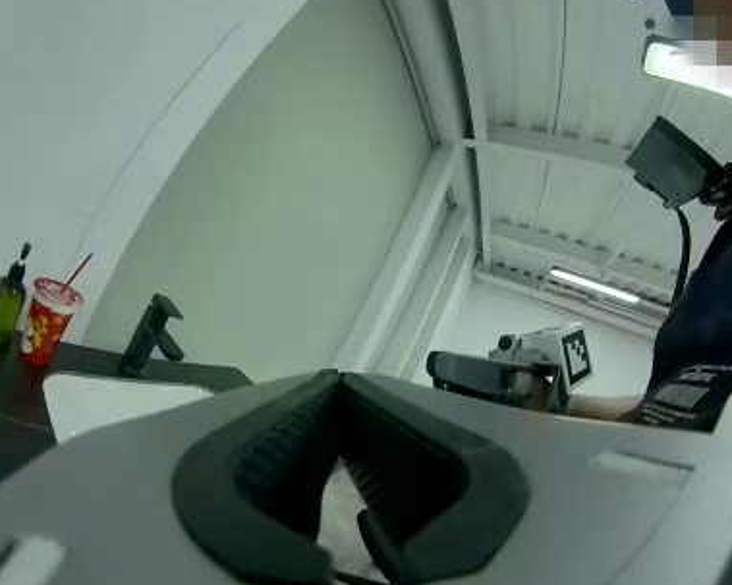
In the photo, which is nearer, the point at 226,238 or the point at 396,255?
the point at 226,238

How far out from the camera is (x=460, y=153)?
217.9 cm

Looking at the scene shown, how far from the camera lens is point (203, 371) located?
0.751 metres

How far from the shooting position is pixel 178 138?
50.2cm

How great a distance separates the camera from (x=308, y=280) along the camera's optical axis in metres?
1.366

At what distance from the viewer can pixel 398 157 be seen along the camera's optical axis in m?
1.676

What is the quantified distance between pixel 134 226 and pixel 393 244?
169.8 cm

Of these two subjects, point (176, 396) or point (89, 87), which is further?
point (176, 396)

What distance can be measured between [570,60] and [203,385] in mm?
2315

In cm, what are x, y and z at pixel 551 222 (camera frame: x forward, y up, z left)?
(301.0, 71.3, -214.1)

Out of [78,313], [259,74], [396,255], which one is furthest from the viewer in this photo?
[396,255]

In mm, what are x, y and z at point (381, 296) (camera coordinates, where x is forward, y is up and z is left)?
(1982, -28, -104)

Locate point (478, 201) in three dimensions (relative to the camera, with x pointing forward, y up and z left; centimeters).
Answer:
(314.5, 100.3, -130.8)

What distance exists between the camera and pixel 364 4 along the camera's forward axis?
91.0 centimetres

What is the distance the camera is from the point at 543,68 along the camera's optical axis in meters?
1.333

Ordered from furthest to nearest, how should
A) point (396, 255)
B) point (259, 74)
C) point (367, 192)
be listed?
point (396, 255) > point (367, 192) > point (259, 74)

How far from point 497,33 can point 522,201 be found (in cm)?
195.2

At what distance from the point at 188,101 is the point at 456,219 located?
2904 millimetres

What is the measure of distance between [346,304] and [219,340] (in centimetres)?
88.1

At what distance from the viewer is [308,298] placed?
141.2 centimetres

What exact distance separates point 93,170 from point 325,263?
109.6 cm

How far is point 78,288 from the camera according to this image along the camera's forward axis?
44.8 centimetres

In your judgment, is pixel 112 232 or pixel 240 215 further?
pixel 240 215
